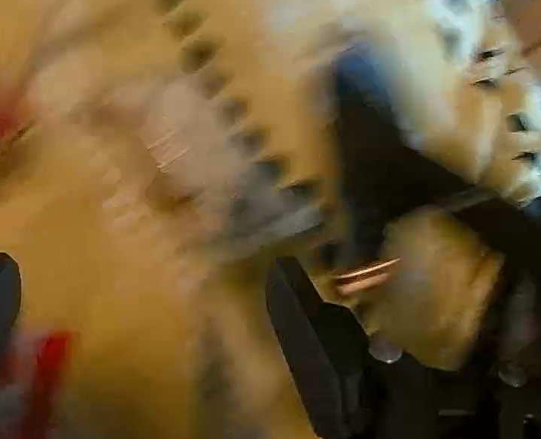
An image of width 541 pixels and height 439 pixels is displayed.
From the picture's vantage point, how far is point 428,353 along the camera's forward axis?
27.0cm

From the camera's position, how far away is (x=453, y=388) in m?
0.078

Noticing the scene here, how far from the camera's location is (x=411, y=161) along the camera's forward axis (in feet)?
0.553

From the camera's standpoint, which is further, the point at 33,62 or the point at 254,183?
the point at 254,183

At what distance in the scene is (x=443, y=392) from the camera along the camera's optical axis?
0.077 m

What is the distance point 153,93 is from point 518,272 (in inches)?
6.86

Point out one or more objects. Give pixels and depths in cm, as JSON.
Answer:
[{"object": "red-and-white packet", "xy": [30, 386], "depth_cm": 11.9}]

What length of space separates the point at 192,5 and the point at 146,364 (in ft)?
0.642

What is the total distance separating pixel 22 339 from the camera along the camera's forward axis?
0.407 ft

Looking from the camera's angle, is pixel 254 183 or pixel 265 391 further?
pixel 254 183

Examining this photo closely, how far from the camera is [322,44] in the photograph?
1.051 feet

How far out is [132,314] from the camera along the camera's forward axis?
0.511 feet

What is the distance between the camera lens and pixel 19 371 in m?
0.119

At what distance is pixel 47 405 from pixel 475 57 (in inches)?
20.09

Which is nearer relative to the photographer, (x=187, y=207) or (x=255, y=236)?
(x=187, y=207)

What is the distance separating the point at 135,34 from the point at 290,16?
13.8 cm

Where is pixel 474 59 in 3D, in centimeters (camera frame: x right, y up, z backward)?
(23.7, 16.3, -46.2)

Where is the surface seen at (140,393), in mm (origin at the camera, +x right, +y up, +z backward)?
(-41, -60, -146)
